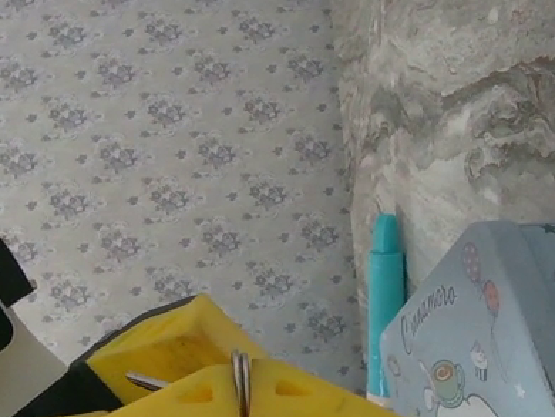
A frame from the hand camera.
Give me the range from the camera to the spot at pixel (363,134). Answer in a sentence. The distance from the camera to the spot at pixel (363,134) is 62.8 cm.
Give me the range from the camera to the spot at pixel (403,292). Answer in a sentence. The distance from the camera to the spot at pixel (403,292) is 52.9 cm.
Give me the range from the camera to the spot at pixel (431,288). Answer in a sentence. The distance from the camera to the spot at pixel (431,288) is 29.6 cm.
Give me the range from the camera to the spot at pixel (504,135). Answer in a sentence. The distance from the camera to the spot at pixel (504,135) is 35.5 cm.
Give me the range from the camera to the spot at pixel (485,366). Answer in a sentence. The distance from the camera to the spot at pixel (485,366) is 24.8 cm.
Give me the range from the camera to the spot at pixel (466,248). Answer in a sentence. The distance from the camera to the spot at pixel (466,248) is 25.7 cm.
